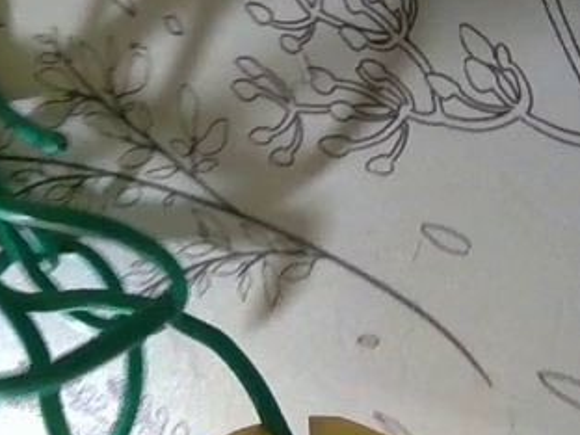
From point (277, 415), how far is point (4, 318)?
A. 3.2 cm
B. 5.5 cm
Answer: B. 5.5 cm
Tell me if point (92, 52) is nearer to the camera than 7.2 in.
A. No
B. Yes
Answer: B. Yes
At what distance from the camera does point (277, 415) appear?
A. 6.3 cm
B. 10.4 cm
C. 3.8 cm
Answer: B. 10.4 cm
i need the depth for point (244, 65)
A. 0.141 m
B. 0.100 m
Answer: B. 0.100 m
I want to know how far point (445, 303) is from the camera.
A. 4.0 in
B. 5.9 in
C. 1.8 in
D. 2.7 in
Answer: A. 4.0 in
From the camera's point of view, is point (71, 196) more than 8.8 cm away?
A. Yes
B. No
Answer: A. Yes
